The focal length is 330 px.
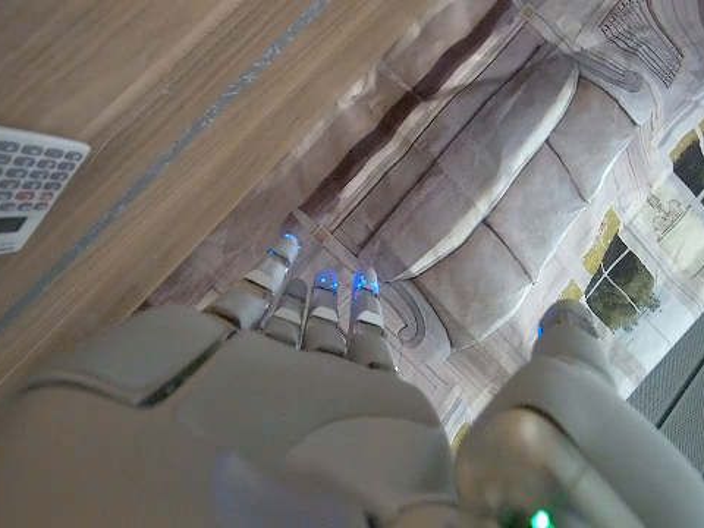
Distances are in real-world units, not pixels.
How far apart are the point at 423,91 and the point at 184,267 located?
0.498 m

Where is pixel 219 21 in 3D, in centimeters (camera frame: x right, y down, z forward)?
(-8.8, -14.9, 22.6)

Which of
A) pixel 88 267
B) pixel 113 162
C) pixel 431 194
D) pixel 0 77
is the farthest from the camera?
pixel 431 194

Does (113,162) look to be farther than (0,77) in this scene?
Yes

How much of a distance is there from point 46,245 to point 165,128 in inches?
4.68

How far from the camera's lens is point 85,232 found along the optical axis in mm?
278

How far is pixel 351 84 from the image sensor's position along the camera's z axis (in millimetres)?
560

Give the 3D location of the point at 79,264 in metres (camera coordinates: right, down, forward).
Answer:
(-0.246, 0.001, 0.304)

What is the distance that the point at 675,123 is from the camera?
2.205ft

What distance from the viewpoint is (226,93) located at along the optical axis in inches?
11.49

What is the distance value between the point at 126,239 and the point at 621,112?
32.63 inches

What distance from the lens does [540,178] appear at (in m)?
0.575

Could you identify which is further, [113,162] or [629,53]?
[629,53]

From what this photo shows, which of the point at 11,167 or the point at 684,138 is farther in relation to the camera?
the point at 684,138

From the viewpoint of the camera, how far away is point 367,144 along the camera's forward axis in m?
0.556

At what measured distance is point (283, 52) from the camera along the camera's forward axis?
320 millimetres

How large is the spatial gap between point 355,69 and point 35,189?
1.484ft

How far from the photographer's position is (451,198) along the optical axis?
0.540 metres

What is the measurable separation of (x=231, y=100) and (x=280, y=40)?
0.067 meters

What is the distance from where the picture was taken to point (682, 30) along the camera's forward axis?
689 millimetres

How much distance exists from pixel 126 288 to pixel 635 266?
0.942 m

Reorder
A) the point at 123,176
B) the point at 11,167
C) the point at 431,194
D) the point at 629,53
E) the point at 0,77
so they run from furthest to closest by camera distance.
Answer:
the point at 629,53, the point at 431,194, the point at 123,176, the point at 11,167, the point at 0,77

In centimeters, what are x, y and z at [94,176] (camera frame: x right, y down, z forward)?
(-18.1, -5.7, 23.9)
